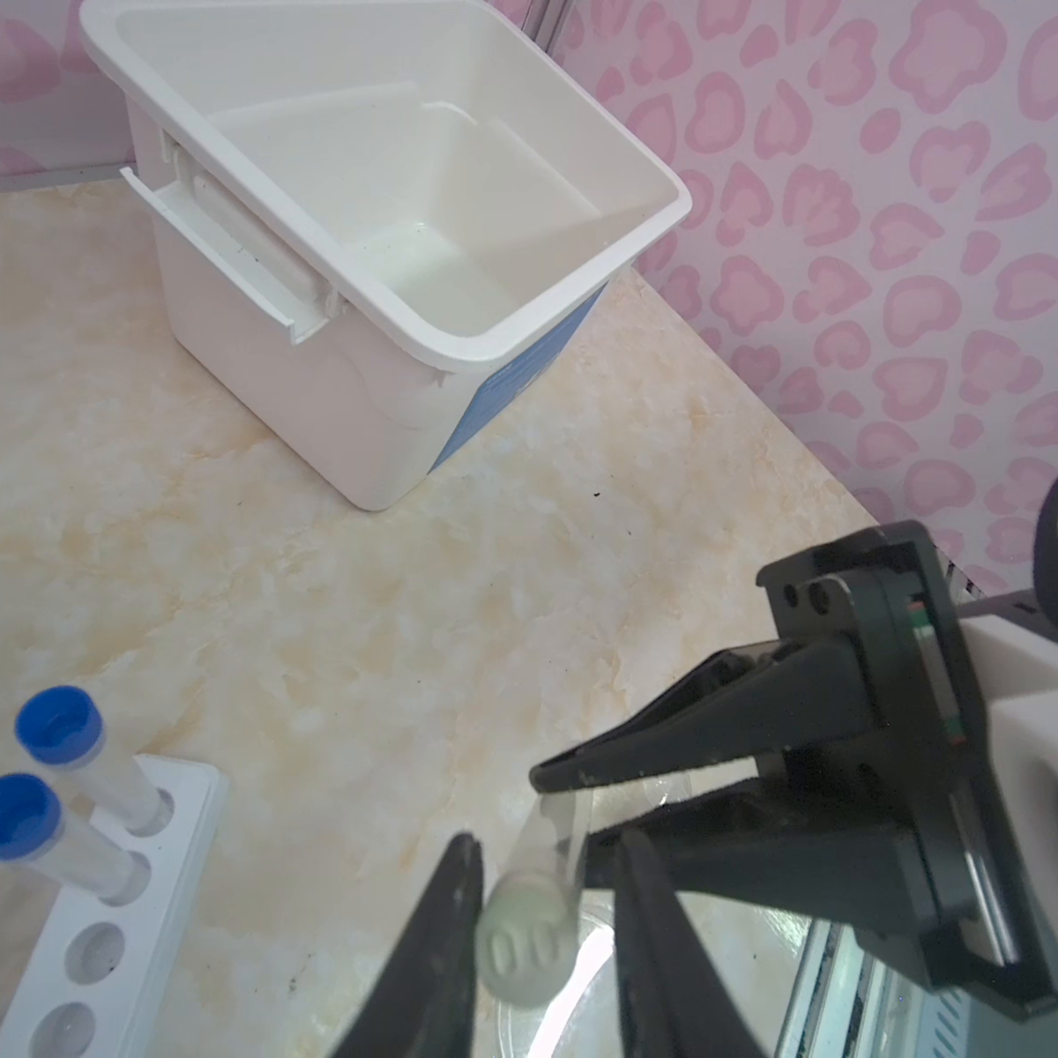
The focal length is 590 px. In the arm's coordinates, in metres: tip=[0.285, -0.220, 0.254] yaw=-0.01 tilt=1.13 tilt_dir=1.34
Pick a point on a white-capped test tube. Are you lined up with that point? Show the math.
White-capped test tube: at (526, 944)
Spot straight below the gripper: (311, 943)
Error right in the picture ≈ -0.003 m
Error up in the picture ≈ -0.010 m
Picture right, in the arm's axes = (cos(yaw), sin(yaw)) = (cos(-0.01), sin(-0.01)) = (1.000, -0.010)
Picture up, in the arm's axes = (-sin(yaw), cos(yaw)) = (0.010, 1.000)
Move = error right * picture right + error up * picture up = -0.003 * (1.000, -0.010) + (-0.010) * (0.010, 1.000) = (-0.003, -0.010) m
Target = tip + move = (0.285, -0.220) + (-0.003, -0.010) = (0.282, -0.230) m
Length of the move = sqrt((-0.003)^2 + (-0.010)^2) = 0.010 m
Lined up (within 0.02 m)? 0.010 < 0.02, so yes
